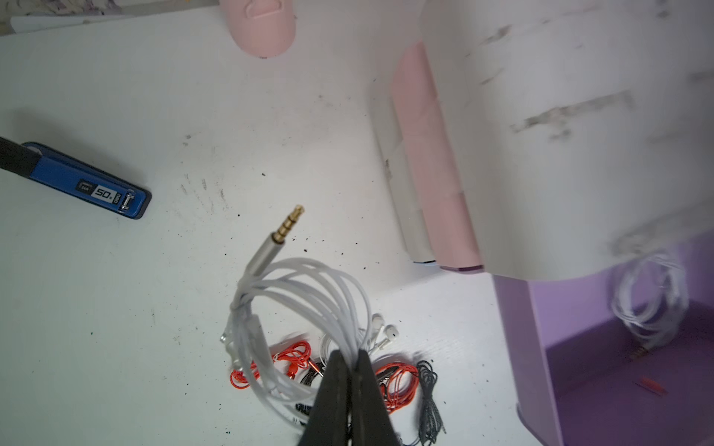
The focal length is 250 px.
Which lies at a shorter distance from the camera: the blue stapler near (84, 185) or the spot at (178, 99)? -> the blue stapler near (84, 185)
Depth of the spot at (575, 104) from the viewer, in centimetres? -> approximately 13.9 cm
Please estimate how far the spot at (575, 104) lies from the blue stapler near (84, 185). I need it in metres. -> approximately 0.435 m
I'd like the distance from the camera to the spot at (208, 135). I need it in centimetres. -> approximately 33.6 cm
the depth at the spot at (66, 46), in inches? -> approximately 12.8 in
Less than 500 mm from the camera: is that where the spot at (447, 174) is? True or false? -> true
